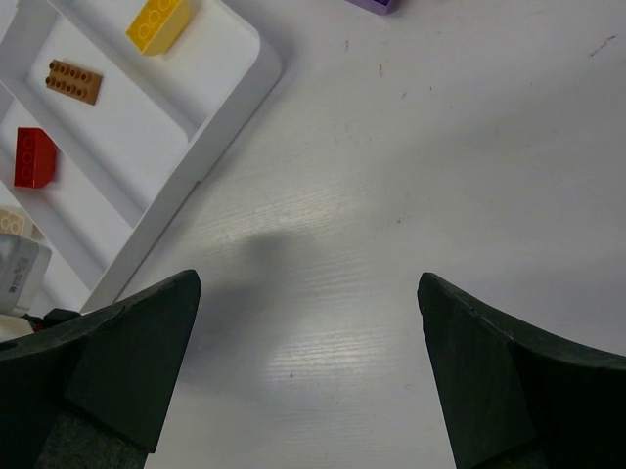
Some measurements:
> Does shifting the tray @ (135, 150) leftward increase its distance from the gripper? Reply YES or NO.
YES
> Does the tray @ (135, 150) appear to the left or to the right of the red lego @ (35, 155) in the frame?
right
